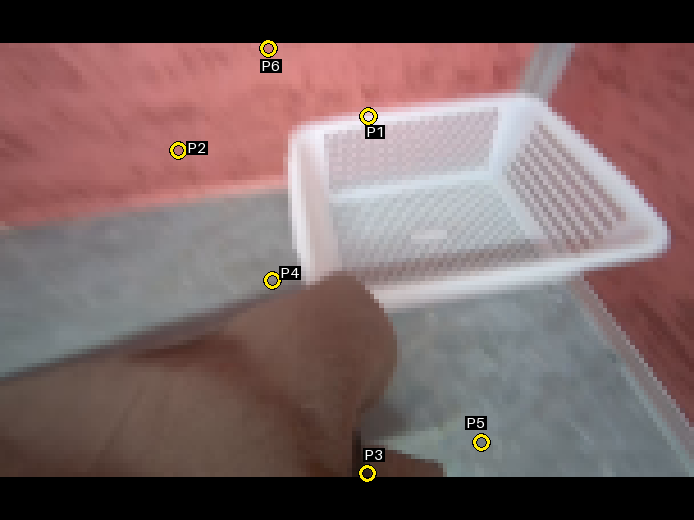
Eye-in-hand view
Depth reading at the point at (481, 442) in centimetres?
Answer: 29.4
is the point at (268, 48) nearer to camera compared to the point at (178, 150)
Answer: yes
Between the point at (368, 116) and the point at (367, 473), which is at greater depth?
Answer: point at (368, 116)
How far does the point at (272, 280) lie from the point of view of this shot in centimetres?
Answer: 39.9
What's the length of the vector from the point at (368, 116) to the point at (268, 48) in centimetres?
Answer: 14.6
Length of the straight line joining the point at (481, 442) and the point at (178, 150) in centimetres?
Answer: 52.1
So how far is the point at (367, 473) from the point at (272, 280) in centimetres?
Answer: 34.6
